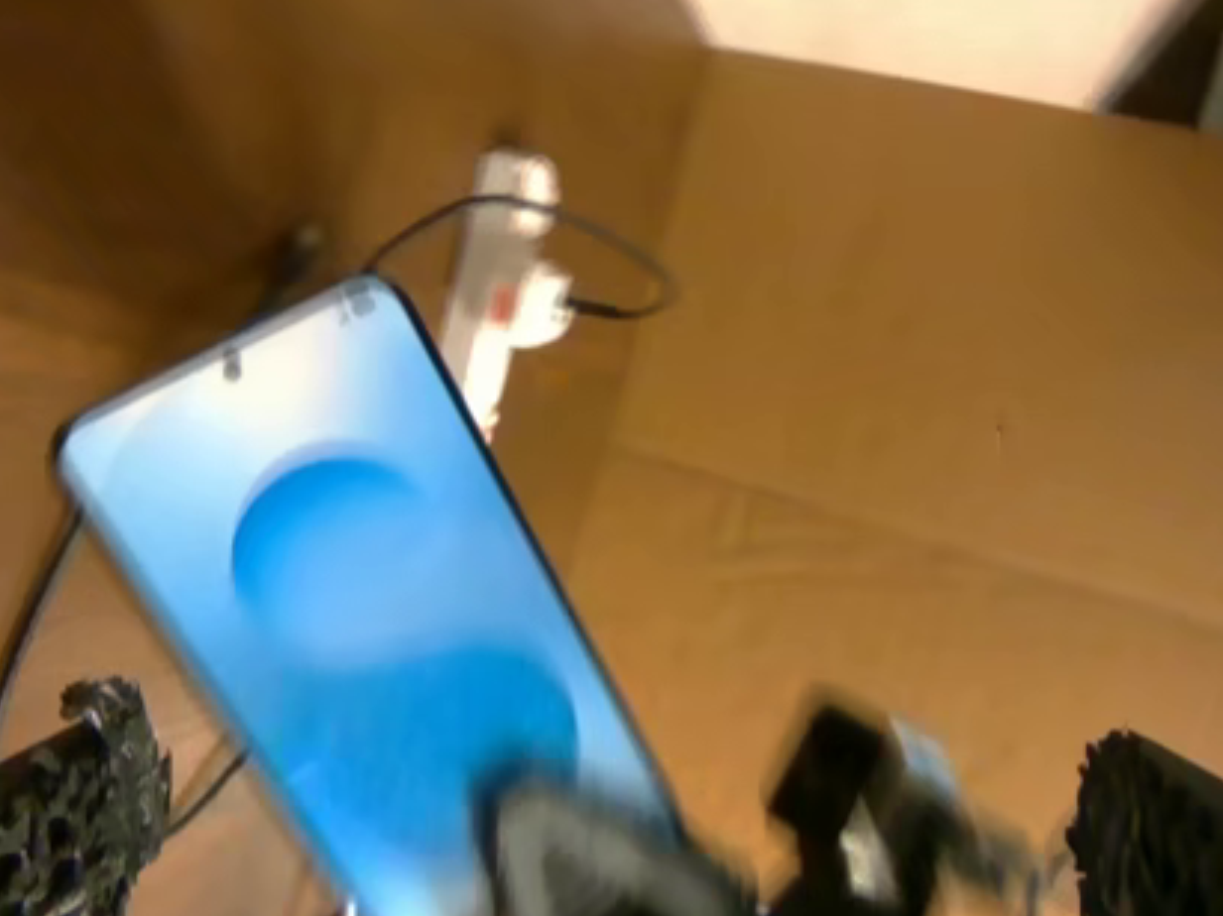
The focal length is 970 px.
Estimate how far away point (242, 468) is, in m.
0.205
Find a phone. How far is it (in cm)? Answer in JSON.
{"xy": [281, 480], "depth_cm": 20.7}
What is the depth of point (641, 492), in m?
1.013
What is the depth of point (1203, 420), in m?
0.850
